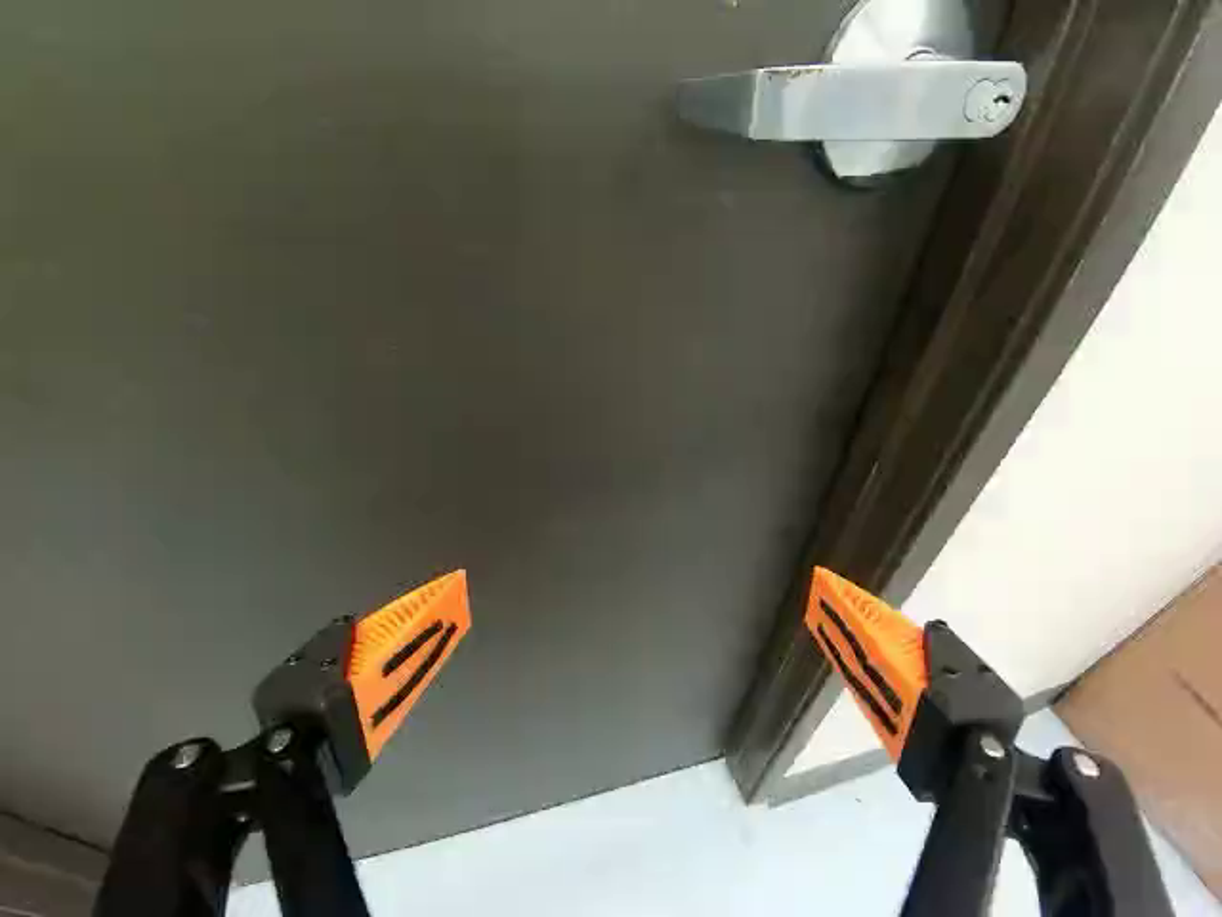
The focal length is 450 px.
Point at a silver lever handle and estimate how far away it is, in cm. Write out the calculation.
Pixel: (905, 100)
Edges: (678, 100), (1022, 100)
Size in pixels = 1022 - 678 = 344 px
Actual size ~ 14.2 cm
Distance = focal length * actual size / size in pixels = 450 * 14.2 / 344 = 18.6 cm
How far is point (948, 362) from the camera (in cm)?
28.9
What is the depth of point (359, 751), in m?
0.119
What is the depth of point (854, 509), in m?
0.394
